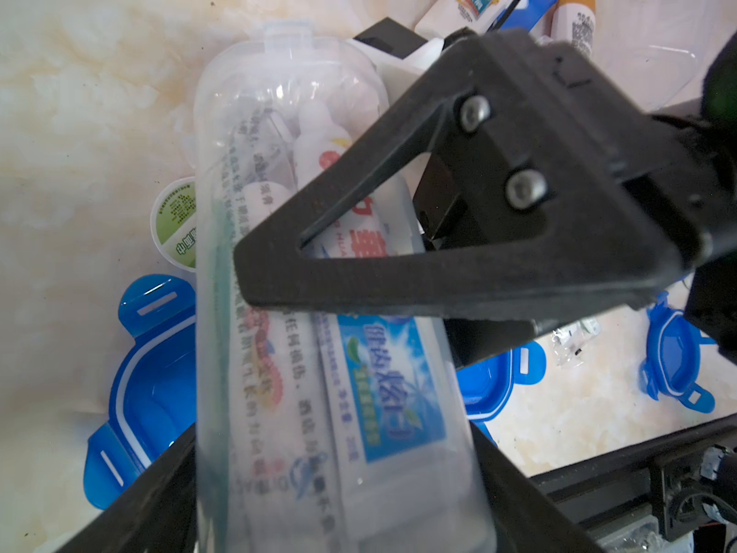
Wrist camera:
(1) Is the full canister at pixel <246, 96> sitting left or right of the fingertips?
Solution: Left.
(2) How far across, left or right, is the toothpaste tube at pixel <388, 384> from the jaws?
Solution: 1.3 cm right.
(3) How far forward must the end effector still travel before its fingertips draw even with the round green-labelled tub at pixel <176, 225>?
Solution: 8.9 cm.
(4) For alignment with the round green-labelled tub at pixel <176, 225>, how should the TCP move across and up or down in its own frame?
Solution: 7.8 cm left, 3.3 cm up.
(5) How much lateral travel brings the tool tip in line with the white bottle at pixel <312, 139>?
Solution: 0.4 cm left.
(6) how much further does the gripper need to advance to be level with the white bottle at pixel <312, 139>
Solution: 3.4 cm.
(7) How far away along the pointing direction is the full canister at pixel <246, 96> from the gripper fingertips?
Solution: 4.9 cm.
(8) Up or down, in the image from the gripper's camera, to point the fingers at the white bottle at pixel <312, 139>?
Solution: Up.
